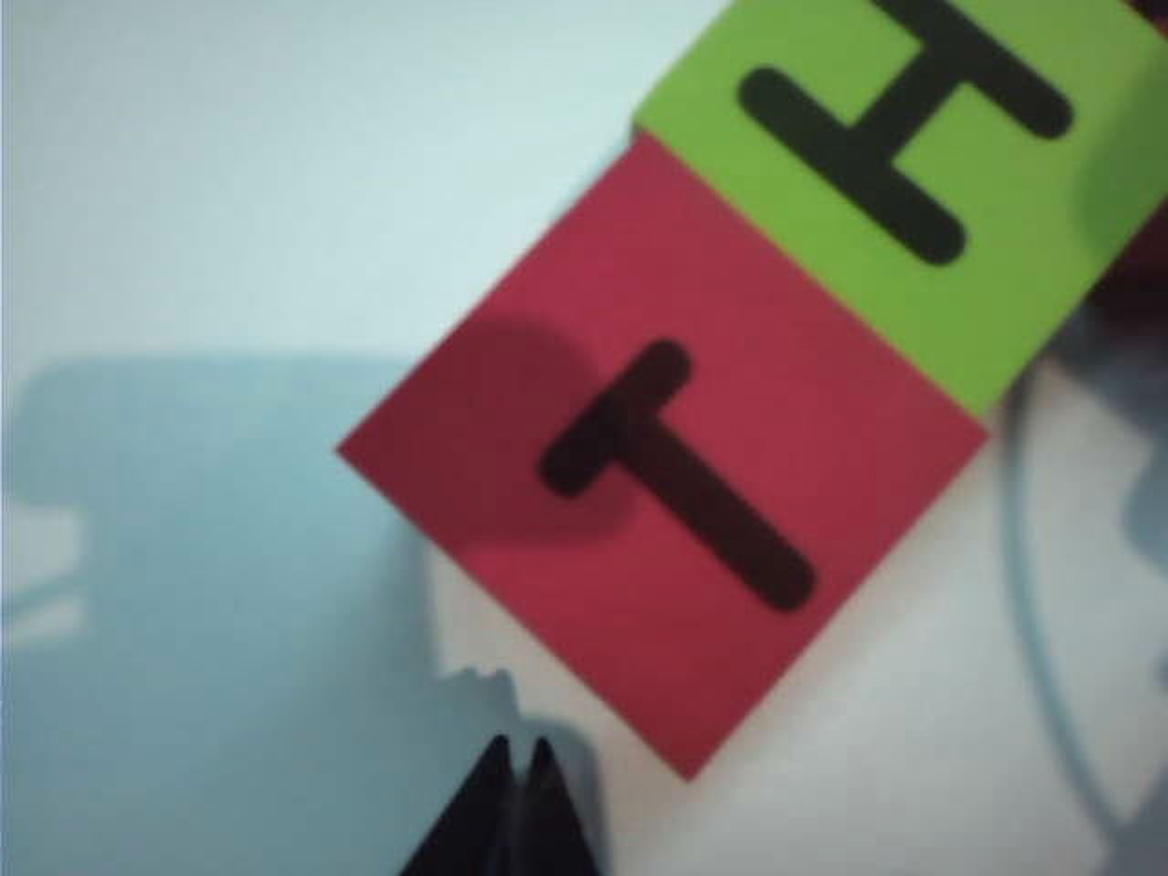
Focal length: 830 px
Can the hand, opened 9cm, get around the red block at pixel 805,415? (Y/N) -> Y
